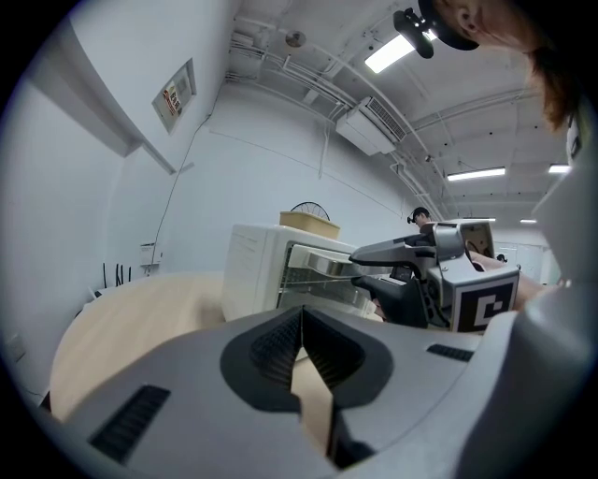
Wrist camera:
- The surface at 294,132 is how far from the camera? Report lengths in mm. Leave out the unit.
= 1725
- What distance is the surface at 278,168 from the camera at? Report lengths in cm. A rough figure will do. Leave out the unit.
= 169
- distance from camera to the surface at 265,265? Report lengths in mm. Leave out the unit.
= 191
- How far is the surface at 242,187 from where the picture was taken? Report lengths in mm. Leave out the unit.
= 1518
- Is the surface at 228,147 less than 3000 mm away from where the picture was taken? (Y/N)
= Y
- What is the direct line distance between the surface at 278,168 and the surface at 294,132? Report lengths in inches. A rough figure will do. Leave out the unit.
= 26
